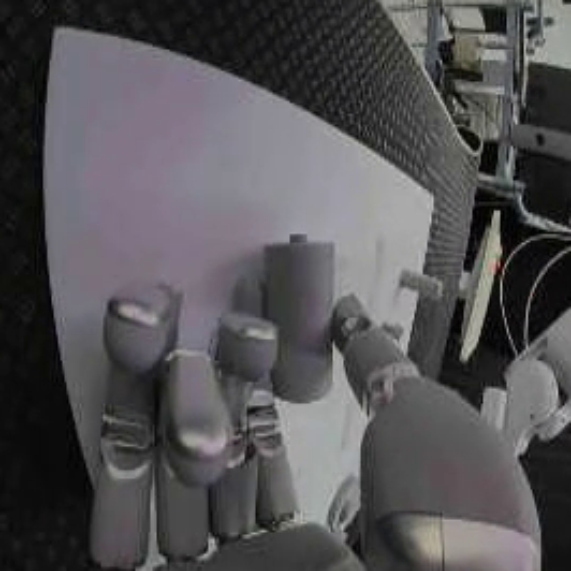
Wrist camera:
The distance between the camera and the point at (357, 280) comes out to 8.5 inches.
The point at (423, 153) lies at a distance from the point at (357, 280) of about 6.8 inches.
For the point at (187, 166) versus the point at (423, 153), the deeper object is the point at (423, 153).
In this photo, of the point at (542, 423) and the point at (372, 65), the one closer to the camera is the point at (372, 65).
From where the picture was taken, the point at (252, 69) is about 4.8 inches away.
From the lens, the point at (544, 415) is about 10.9 inches away.
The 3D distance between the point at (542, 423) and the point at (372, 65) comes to 16.1 inches.
